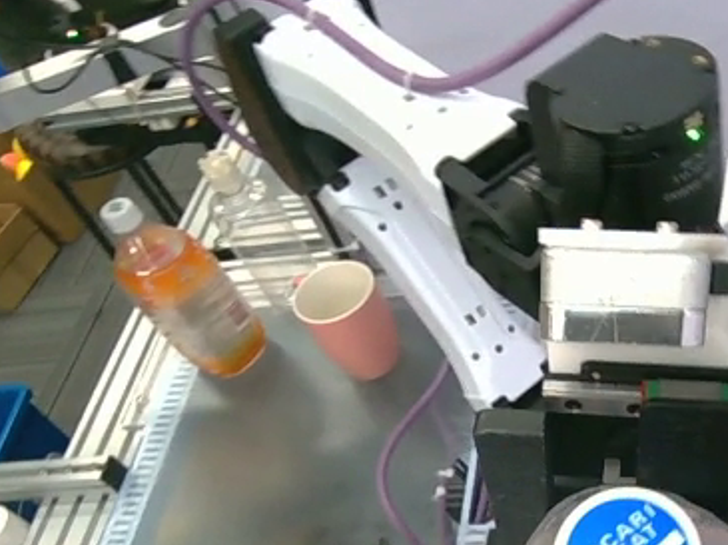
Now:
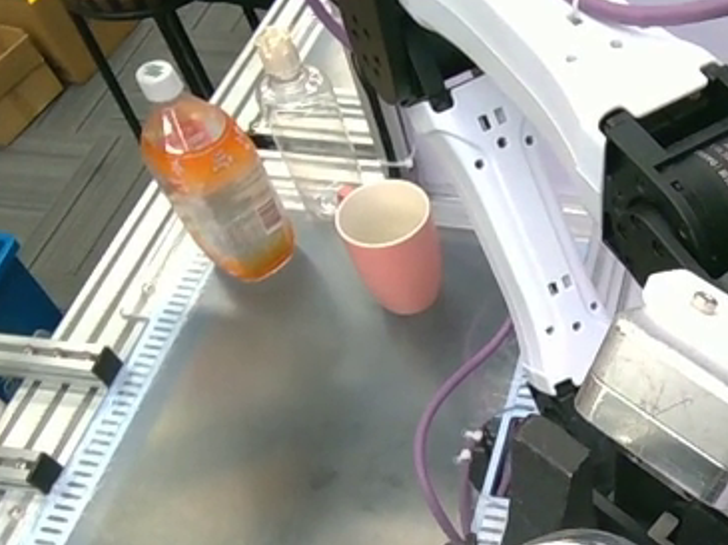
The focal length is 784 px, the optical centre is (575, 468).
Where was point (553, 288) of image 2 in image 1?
[470, 319]
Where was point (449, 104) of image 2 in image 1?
[346, 183]
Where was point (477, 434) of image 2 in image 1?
[449, 472]
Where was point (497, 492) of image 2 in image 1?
[475, 519]
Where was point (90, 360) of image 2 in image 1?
[98, 470]
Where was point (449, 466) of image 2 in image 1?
[427, 504]
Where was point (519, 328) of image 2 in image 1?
[453, 362]
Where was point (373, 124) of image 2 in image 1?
[319, 220]
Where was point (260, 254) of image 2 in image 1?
[235, 350]
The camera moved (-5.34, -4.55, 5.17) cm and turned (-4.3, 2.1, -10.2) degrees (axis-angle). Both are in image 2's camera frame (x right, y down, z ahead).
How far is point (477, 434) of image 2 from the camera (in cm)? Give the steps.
Match in image 1: (449, 472)
Lens distortion: small
Corrected for the turn = (449, 472) rotated by (4.3, -2.1, 10.2) degrees = (426, 388)
Parallax in x = 426 − 477 = -51 px
Pixels from centre = 426 − 575 = -149 px
Depth = (focal length × move right − pixels from centre × move ahead) ÷ parallax = (784 × (-5.34) − (-149) × 5.17) ÷ (-51) = (-4186.56 − (-770.33)) ÷ (-51) = -3416.23 ÷ (-51) = 67.0 cm
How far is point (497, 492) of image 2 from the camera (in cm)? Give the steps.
Match in image 1: (475, 519)
Lens distortion: small
Corrected for the turn = (475, 519) rotated by (4.3, -2.1, 10.2) degrees = (444, 439)
Parallax in x = 444 − 497 = -53 px
Pixels from centre = 444 − 575 = -131 px
Depth = (focal length × move right − pixels from centre × move ahead) ÷ parallax = (784 × (-5.34) − (-131) × 5.17) ÷ (-53) = (-4186.56 − (-677.27)) ÷ (-53) = -3509.29 ÷ (-53) = 66.2 cm
